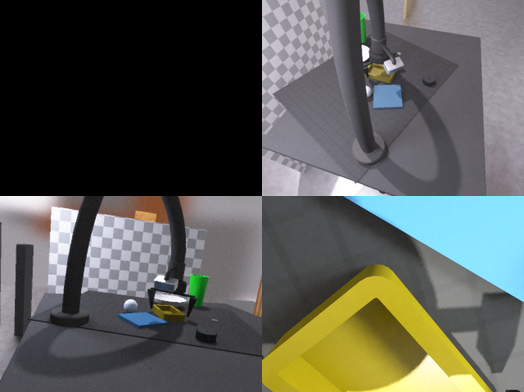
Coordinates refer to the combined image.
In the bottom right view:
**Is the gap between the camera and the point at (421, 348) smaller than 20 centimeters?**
Yes

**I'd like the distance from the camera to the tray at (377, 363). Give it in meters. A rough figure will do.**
Approximately 0.10 meters

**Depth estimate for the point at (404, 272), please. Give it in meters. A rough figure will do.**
Approximately 0.09 meters

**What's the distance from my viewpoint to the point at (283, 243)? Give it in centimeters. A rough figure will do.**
Approximately 9 centimeters

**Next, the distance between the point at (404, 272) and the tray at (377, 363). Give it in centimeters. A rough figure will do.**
Approximately 5 centimeters

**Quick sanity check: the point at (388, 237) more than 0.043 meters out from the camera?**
Yes

